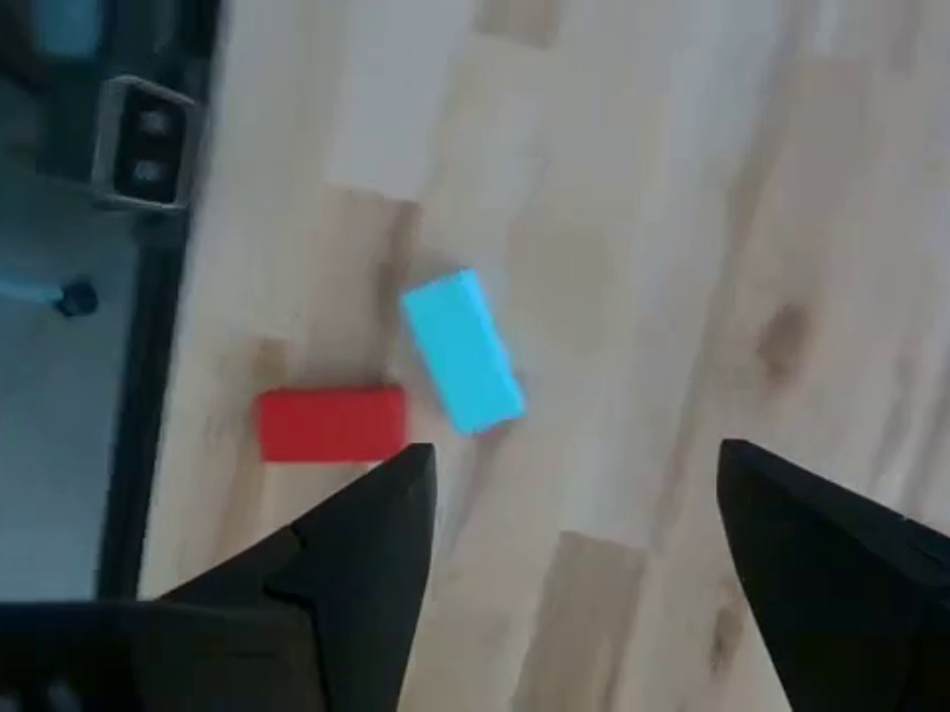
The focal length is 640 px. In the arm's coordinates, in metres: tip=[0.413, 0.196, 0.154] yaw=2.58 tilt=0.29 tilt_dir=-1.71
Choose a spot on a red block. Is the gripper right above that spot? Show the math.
Red block: pixel (327, 424)
Spot straight below the gripper: (595, 366)
Gap right in the image ≈ -0.109 m
Gap up in the image ≈ -0.024 m
Image right, in the arm's axes = (cos(yaw), sin(yaw)) = (cos(2.58), sin(2.58)) = (-0.846, 0.533)
Image up, in the arm's axes = (-sin(yaw), cos(yaw)) = (-0.533, -0.846)
Move = gap right * image right + gap up * image up = -0.109 * (-0.846, 0.533) + (-0.024) * (-0.533, -0.846) = (0.105, -0.038) m
Goal = tip + move = (0.413, 0.196) + (0.105, -0.038) = (0.518, 0.158) m
Distance to move = sqrt(0.105^2 + (-0.038)^2) = 0.112 m
Lined up (within 0.02 m)? 0.112 >= 0.02, so no
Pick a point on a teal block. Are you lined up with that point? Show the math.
Teal block: pixel (460, 345)
Spot straight below the gripper: (595, 366)
Gap right in the image ≈ -0.053 m
Gap up in the image ≈ 0.009 m
Image right, in the arm's axes = (cos(yaw), sin(yaw)) = (cos(2.58), sin(2.58)) = (-0.846, 0.533)
Image up, in the arm's axes = (-sin(yaw), cos(yaw)) = (-0.533, -0.846)
Move = gap right * image right + gap up * image up = -0.053 * (-0.846, 0.533) + 0.009 * (-0.533, -0.846) = (0.040, -0.036) m
Goal = tip + move = (0.413, 0.196) + (0.040, -0.036) = (0.453, 0.160) m
Distance to move = sqrt(0.040^2 + (-0.036)^2) = 0.054 m
Lined up (within 0.02 m)? 0.054 >= 0.02, so no
